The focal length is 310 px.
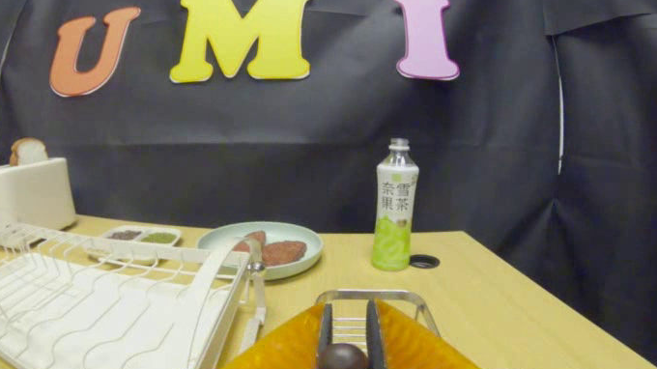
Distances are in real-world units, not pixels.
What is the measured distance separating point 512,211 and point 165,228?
2.882 feet

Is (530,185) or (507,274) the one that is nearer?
(507,274)

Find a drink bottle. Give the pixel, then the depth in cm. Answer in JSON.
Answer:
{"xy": [394, 209], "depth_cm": 42.7}

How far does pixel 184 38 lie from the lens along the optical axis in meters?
0.628

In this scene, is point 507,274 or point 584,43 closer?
point 507,274

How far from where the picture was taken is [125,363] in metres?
0.175

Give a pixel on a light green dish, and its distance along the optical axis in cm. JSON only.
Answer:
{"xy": [294, 232], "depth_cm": 58.1}

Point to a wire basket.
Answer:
(378,297)

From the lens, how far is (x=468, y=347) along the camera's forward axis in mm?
241

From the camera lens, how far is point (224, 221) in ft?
2.341

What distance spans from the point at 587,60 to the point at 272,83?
838 millimetres

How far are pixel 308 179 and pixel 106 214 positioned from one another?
22.46 inches

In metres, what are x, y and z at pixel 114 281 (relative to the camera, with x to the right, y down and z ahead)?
(-0.285, 0.145, 0.317)

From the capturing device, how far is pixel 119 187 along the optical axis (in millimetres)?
675

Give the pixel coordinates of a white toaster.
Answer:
(28,194)

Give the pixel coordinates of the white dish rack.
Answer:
(81,311)

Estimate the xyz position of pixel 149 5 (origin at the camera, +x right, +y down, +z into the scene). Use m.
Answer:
(-0.500, -0.550, 0.593)

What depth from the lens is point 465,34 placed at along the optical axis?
0.675 metres

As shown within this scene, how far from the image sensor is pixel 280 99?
68.0 centimetres

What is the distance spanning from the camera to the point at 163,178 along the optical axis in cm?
68.4

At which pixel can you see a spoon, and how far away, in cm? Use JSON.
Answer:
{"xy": [343, 362], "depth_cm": 8.9}

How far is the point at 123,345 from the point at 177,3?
0.843m

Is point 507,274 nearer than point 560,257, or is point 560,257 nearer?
point 507,274
